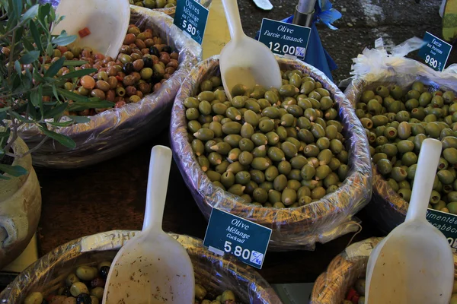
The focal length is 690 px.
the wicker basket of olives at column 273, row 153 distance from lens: 1019 mm
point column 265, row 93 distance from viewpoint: 1119 mm
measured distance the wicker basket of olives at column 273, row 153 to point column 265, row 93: 139 mm
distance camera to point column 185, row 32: 1235 mm
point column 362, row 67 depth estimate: 1238 mm
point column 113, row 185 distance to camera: 1095 mm
